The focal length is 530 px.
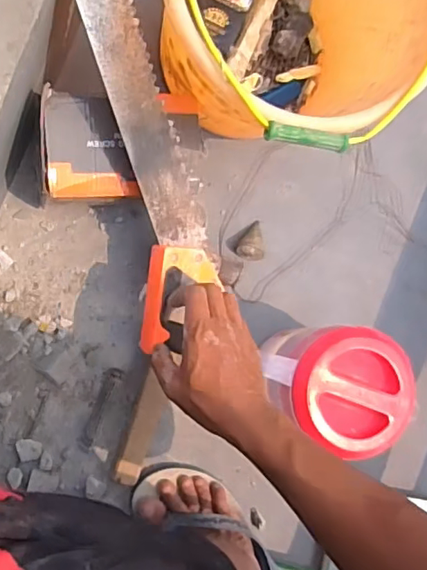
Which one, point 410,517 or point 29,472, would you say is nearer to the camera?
point 410,517

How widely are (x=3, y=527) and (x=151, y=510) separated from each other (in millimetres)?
424

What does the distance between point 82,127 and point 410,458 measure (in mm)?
619

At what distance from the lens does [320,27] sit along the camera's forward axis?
2.370 feet

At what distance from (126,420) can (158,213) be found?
265 mm

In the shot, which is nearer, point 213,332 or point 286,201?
point 213,332

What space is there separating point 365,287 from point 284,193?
6.70 inches

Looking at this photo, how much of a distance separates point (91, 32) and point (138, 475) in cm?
48.7

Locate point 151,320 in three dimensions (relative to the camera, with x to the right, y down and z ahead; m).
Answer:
(-0.072, 0.040, 0.591)

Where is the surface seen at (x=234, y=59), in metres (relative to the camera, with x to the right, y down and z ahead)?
(0.022, -0.276, 0.677)

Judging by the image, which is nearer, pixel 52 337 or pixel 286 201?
pixel 52 337

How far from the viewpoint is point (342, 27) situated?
0.712m

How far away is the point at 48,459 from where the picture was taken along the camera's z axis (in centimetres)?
61.3

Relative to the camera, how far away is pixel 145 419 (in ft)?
2.111

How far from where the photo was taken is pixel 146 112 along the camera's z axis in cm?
53.4

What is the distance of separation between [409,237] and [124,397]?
0.464m

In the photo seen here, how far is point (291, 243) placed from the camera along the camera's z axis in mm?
737

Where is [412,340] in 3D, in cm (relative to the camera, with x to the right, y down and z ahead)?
(27.6, 8.1, 80.7)

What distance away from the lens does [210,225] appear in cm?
70.7

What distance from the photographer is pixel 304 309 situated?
2.429 ft

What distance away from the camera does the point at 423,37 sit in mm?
571

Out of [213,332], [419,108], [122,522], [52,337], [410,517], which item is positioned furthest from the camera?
[419,108]

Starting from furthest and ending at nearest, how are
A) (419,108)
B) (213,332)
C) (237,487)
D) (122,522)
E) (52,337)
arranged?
(419,108) → (237,487) → (52,337) → (213,332) → (122,522)
